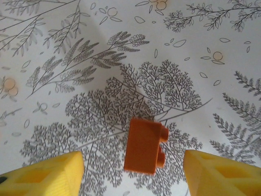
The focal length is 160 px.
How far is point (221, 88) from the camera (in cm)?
12.6
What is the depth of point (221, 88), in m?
0.126
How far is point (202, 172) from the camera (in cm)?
7.0
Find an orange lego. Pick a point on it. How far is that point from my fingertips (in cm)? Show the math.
Where the fingertips would meet: at (133, 158), depth ≈ 9.3 cm
Orange lego: at (142, 144), depth ≈ 9.5 cm
Forward = object depth - fingertip depth = 9.5 - 9.3 = 0.2 cm
Right of the fingertips ≈ 0.5 cm
Down from the fingertips ≈ -0.8 cm
Straight-line distance = √(forward² + right² + down²) = √(0.2² + 0.5² + (-0.8)²) = 1.0 cm
